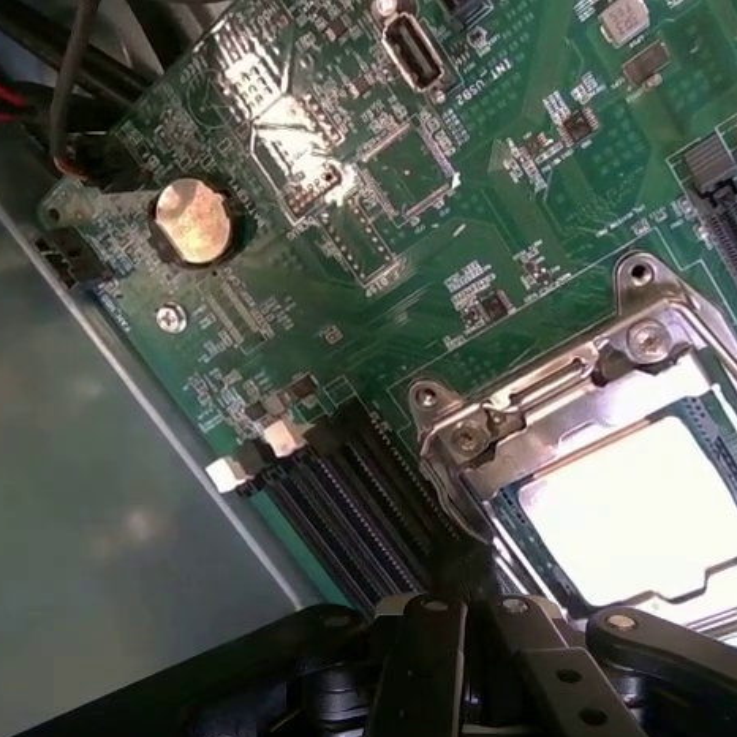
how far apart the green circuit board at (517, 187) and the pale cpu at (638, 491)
~7.2cm

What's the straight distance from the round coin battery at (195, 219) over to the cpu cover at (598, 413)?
~10.3cm

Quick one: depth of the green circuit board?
~13.1cm

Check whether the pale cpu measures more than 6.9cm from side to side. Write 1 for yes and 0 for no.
0

